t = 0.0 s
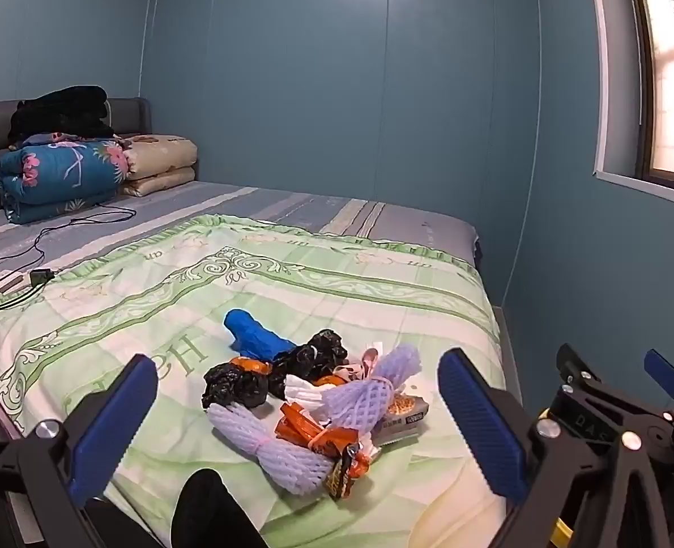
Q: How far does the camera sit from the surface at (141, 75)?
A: 205.8 centimeters.
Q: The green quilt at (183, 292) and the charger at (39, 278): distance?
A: 39.7 centimeters.
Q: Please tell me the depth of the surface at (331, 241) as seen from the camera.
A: 102.7 centimeters.
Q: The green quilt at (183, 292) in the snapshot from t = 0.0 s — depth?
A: 68.1 centimeters.
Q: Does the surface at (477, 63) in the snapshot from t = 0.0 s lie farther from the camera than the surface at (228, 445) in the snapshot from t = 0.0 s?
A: Yes.
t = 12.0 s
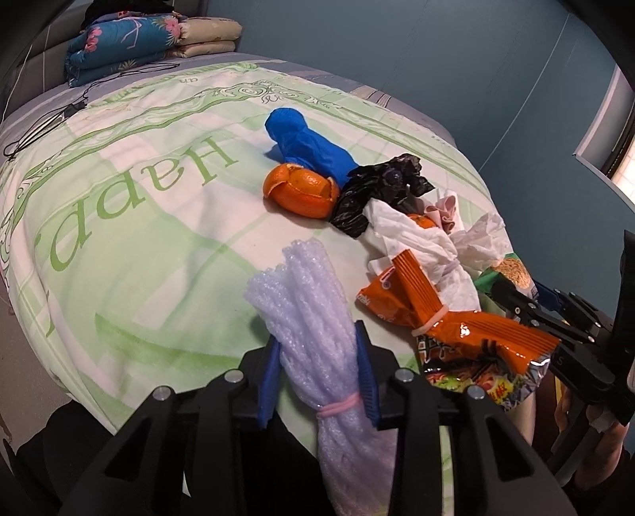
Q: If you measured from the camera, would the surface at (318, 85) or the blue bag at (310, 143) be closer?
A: The blue bag at (310, 143).
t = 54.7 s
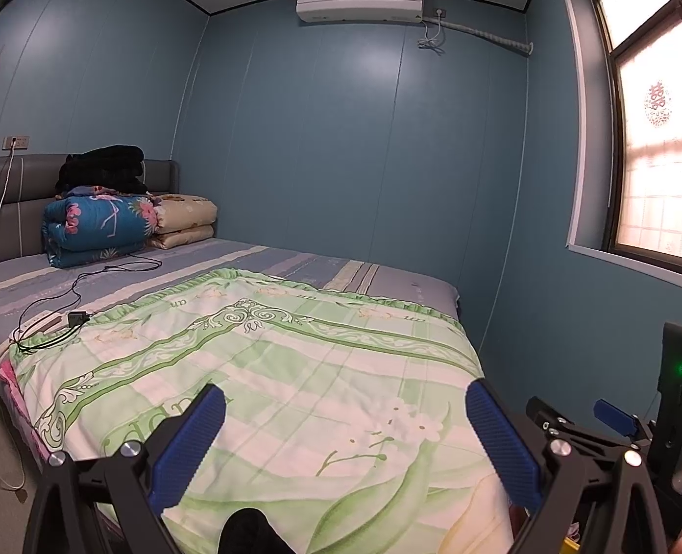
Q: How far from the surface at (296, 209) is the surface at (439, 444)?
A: 184.3 centimeters.
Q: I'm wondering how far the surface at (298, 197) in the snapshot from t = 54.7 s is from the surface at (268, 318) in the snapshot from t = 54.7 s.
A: 136.9 centimeters.
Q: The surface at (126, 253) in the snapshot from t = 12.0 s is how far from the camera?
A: 13.3 centimeters.
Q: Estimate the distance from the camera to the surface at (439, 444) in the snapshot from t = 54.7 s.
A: 37.7 centimeters.
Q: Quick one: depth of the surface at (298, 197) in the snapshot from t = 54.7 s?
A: 199.7 centimeters.
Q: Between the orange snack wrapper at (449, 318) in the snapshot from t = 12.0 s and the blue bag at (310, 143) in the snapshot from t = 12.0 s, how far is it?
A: 20.1 centimeters.
